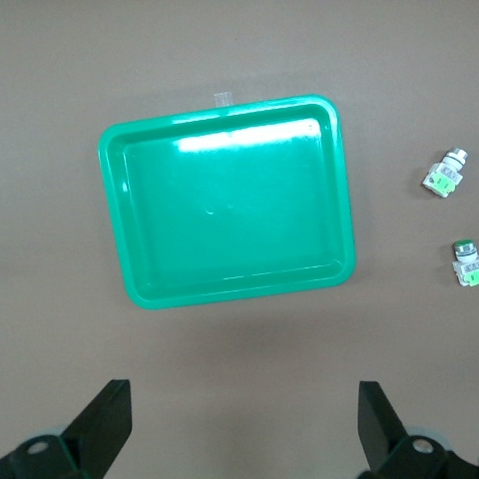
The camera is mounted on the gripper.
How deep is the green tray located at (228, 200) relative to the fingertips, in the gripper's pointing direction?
That'd be 404 mm.
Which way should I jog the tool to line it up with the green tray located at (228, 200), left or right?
The answer is left.
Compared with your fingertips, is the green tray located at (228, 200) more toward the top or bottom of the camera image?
The green tray located at (228, 200) is closer to the top edge than the fingertips.
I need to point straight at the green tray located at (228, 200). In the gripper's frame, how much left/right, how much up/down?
The gripper should go 52 mm to the left and 90 mm up.
